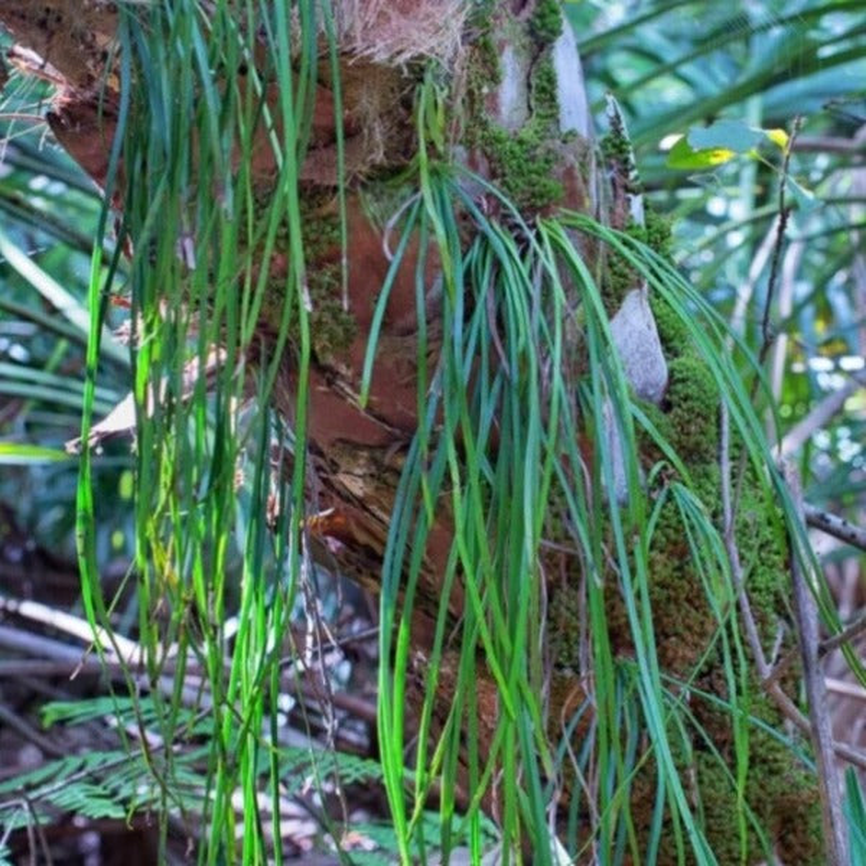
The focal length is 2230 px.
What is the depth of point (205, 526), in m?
1.313
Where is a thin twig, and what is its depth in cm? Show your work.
Location: (778, 241)
Opposite edges: (761, 362), (798, 114)
Span in the image = √((798 − 761)² + (362 − 114)²) = 251 px
Real span ≈ 17.0 cm
Distance = focal length × real span ÷ span in the image = 2230 × 17.0 ÷ 251 = 151.0 cm
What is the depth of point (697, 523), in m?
1.385
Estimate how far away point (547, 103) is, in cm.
143.4
